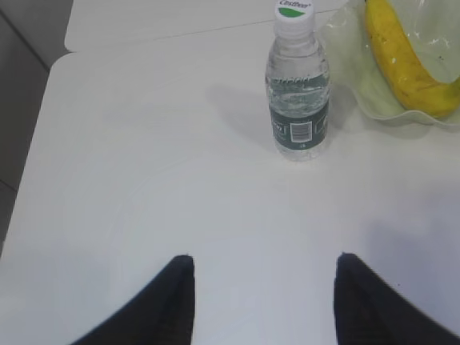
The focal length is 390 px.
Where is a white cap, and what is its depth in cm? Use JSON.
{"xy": [294, 14], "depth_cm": 28.8}
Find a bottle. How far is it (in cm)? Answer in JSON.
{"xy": [298, 68], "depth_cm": 32.5}
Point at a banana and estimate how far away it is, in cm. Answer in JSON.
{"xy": [418, 91], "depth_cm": 40.5}
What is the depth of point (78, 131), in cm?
49.6
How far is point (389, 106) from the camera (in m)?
0.452
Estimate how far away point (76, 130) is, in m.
0.496
